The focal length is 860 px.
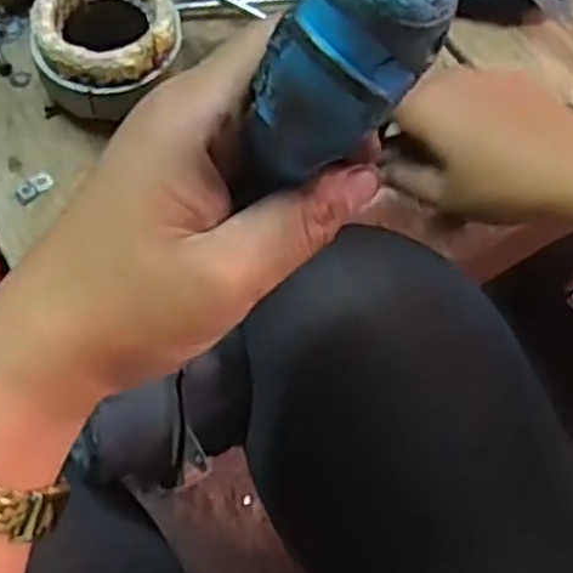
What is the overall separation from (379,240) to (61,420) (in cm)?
19.0

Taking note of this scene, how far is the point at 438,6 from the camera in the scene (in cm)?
16.3

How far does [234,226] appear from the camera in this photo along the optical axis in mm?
223

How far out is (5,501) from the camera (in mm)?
227

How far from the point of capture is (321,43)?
0.173 metres

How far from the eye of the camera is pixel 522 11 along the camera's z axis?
585mm

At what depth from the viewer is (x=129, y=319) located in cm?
22.1

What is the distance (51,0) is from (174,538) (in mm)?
486

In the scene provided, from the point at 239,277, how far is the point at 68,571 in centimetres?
24.9

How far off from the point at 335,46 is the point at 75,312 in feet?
0.316

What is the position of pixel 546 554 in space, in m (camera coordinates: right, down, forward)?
(0.121, 0.125, 0.411)

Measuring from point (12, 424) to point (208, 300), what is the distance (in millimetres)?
61

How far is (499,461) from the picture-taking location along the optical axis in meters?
0.405

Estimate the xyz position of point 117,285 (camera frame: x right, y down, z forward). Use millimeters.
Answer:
(-43, 0, 218)

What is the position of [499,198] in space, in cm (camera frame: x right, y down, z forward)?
(9.8, -4.1, 40.1)

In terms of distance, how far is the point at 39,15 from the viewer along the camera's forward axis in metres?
0.505

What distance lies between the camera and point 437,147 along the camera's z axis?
41.4cm
